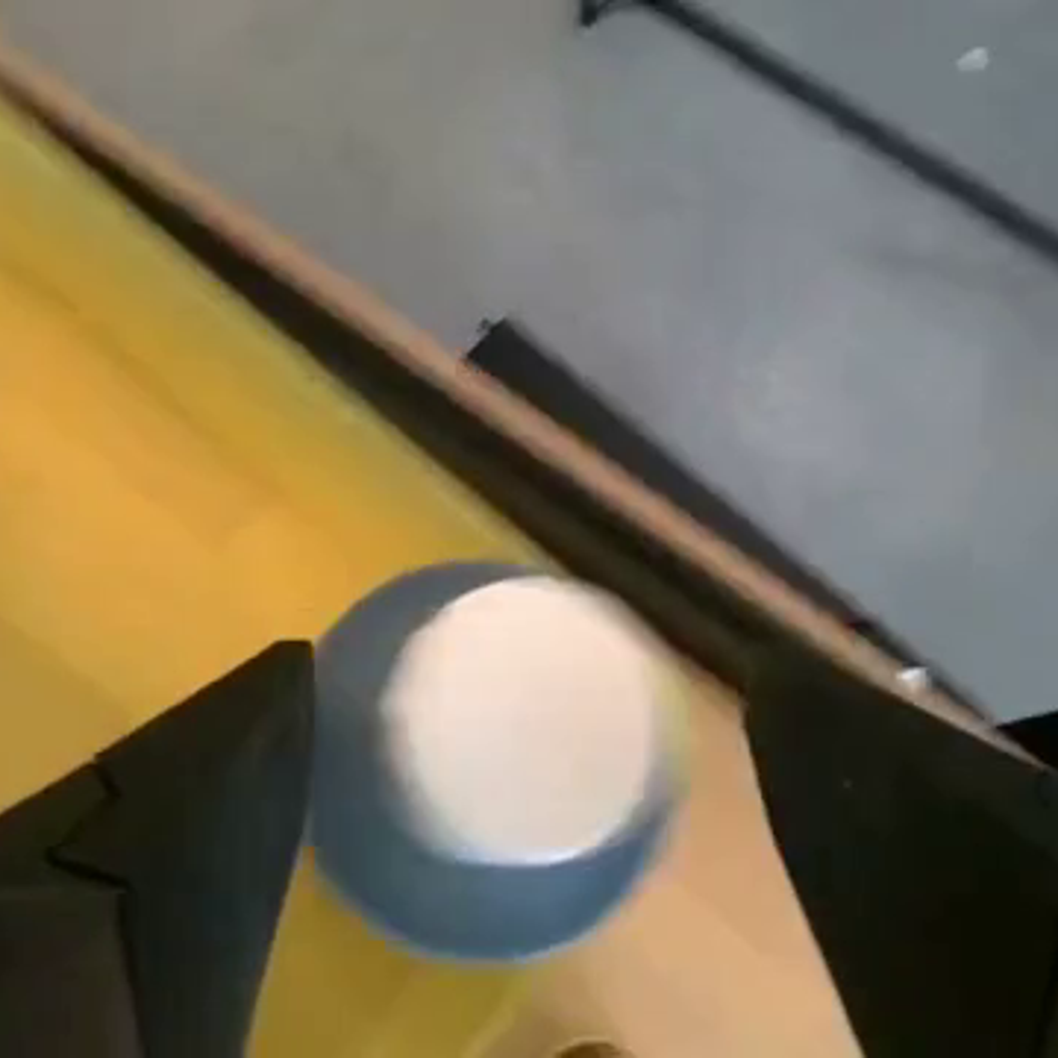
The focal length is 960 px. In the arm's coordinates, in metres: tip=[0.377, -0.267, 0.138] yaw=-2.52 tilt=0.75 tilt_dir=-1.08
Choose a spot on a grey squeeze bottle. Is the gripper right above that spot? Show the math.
Grey squeeze bottle: pixel (501, 747)
Where the gripper would land: (543, 684)
Error right in the image ≈ -0.006 m
Error up in the image ≈ -0.008 m
Image right, in the arm's axes = (cos(yaw), sin(yaw)) = (cos(-2.52), sin(-2.52)) = (-0.813, -0.582)
Image up, in the arm's axes = (-sin(yaw), cos(yaw)) = (0.582, -0.813)
Move = error right · image right + error up · image up = -0.006 · (-0.813, -0.582) + (-0.008) · (0.582, -0.813) = (0.000, 0.010) m
Target = tip + move = (0.377, -0.267) + (0.000, 0.010) = (0.377, -0.257) m
Distance to move = √(0.000² + 0.010²) = 0.010 m
Lined up (within 0.02 m)? 0.010 < 0.02, so yes
